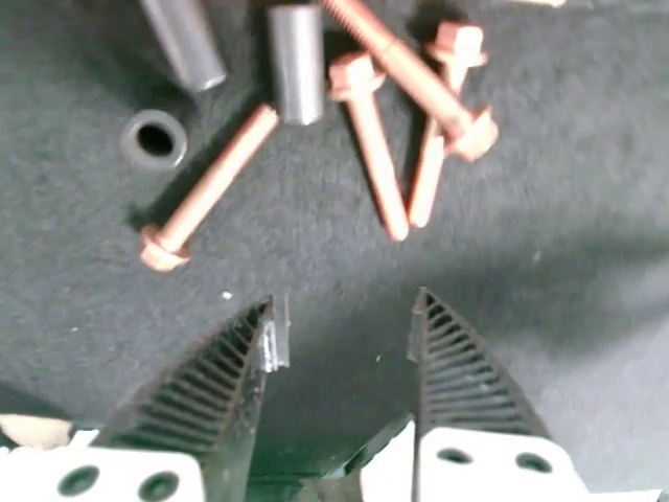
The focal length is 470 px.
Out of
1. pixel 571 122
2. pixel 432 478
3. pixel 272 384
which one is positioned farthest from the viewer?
pixel 272 384

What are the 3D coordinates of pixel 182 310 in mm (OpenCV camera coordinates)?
(-59, 28, 201)

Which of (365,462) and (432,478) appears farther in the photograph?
(365,462)

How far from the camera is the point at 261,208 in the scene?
18.1 cm

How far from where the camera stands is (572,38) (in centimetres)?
15.3

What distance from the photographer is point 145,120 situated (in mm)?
145

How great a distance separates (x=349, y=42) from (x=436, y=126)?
0.04m

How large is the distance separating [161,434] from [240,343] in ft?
0.10

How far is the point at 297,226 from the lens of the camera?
184 mm

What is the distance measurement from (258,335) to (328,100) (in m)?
0.09

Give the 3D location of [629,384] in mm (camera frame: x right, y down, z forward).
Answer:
(142, 65, 221)

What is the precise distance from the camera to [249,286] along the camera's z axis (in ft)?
0.64

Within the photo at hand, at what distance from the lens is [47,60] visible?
0.16 m

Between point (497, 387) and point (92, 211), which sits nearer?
point (497, 387)

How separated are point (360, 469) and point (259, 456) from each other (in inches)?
2.06

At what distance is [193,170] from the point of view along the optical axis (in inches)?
6.87

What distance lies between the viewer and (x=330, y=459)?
24.5 cm

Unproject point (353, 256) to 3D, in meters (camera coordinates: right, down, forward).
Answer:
(0.012, 0.005, 0.190)

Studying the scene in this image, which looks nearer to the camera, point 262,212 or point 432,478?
point 432,478

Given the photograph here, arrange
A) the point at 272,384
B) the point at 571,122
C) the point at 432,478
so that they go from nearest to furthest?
the point at 432,478, the point at 571,122, the point at 272,384

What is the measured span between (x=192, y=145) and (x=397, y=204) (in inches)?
3.03

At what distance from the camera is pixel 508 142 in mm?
170
